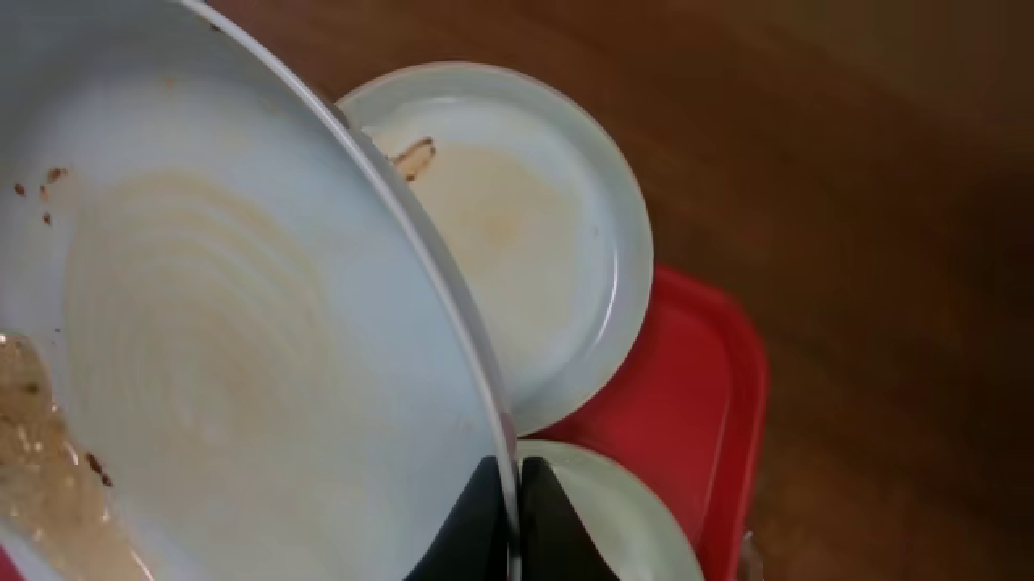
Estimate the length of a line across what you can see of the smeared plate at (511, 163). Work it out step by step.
Real size ~ 17.4 cm
Opposite edges: (444, 63), (613, 372)
Apparent size = sqrt((613 - 444)**2 + (372 - 63)**2) = 352 px
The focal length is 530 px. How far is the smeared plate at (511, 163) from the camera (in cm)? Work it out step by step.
Depth = focal length * real size / apparent size = 530 * 17.4 / 352 = 26.2 cm
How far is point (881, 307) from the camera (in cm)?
35.3
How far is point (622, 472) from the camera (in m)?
0.25
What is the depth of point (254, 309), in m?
0.11
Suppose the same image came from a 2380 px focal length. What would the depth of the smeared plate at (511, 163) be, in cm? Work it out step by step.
Depth = focal length * real size / apparent size = 2380 * 17.4 / 352 = 117.6 cm
